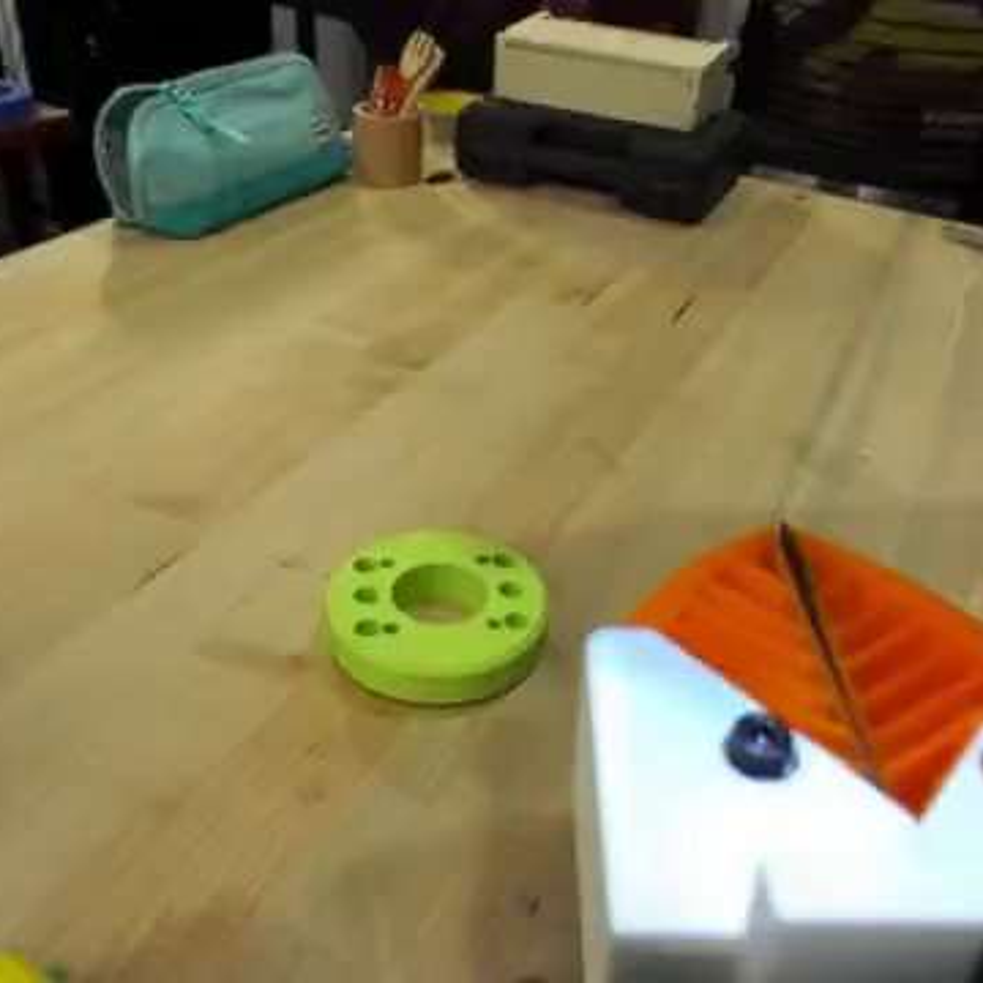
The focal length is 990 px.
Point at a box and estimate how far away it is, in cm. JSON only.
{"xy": [618, 69], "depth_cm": 85.3}
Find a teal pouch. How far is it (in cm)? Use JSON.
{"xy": [225, 137], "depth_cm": 75.8}
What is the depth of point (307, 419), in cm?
53.8
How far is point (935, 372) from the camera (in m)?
0.64
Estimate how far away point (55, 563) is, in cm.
42.6
